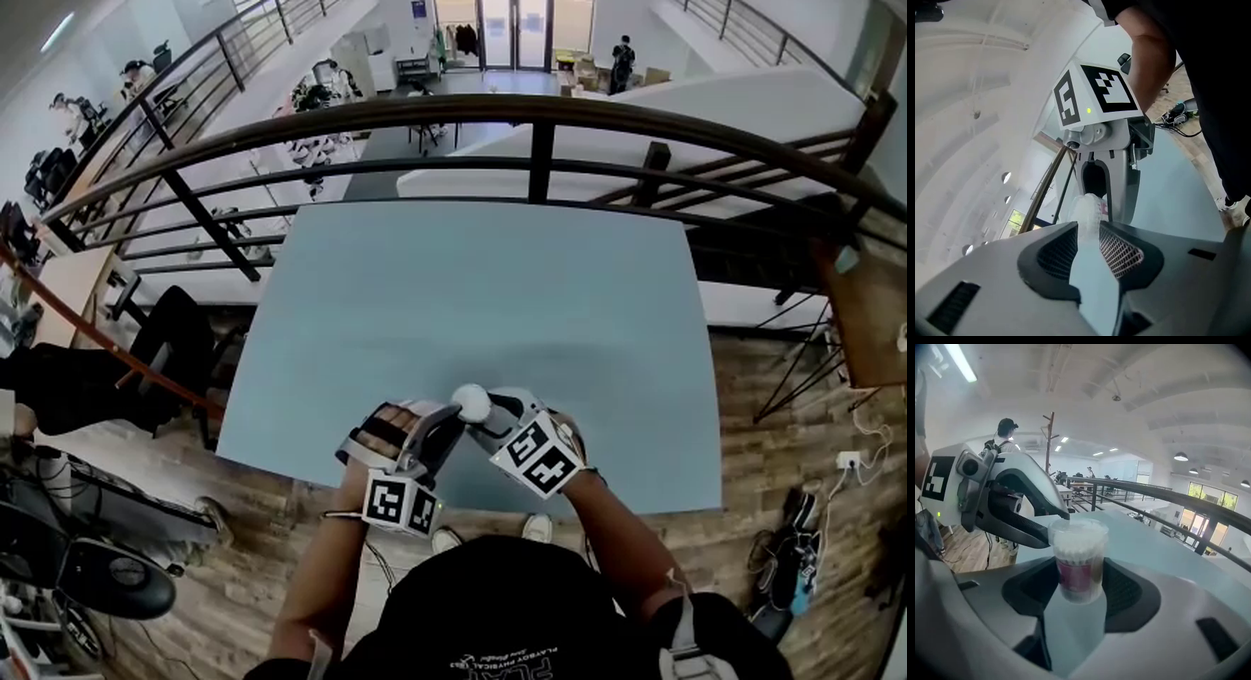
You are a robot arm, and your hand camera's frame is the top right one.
Input: At what distance from the camera does pixel (1008, 110) appear? Report lengths in metres.
Output: approx. 2.87 m
Input: Camera-wise, pixel (996, 217) or pixel (999, 104), which is closer?
Output: pixel (999, 104)
Input: Of pixel (1000, 199) and pixel (1023, 147), which one is farther from the camera?
Output: pixel (1000, 199)
